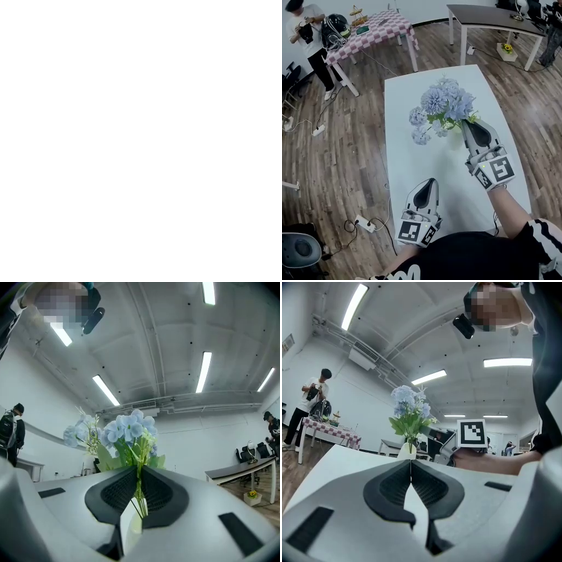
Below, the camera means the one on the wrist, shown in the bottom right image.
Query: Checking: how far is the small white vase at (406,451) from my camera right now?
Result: 0.9 feet
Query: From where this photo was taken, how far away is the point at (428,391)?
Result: 13.7 feet
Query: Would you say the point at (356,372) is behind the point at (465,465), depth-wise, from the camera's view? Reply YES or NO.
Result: YES
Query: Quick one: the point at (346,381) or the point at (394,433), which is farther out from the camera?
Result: the point at (394,433)
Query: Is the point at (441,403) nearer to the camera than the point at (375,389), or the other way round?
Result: the point at (375,389)
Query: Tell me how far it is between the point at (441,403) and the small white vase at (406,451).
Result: 16.7 feet
